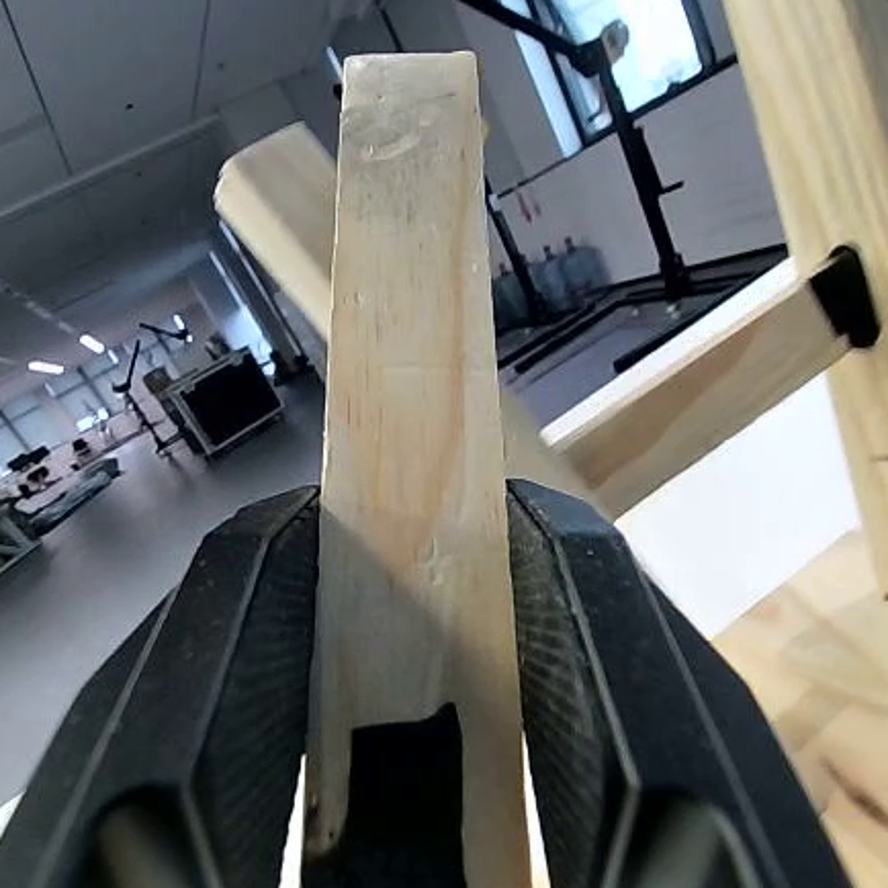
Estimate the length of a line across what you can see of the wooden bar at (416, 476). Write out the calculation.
Physical span ≈ 2.7 cm
Endpoints: (325, 481), (503, 473)
Span in the image = √((503 - 325)² + (481 - 473)²) = 178 px
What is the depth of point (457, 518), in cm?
8.9
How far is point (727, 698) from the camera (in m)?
0.060
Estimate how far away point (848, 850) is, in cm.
16.9
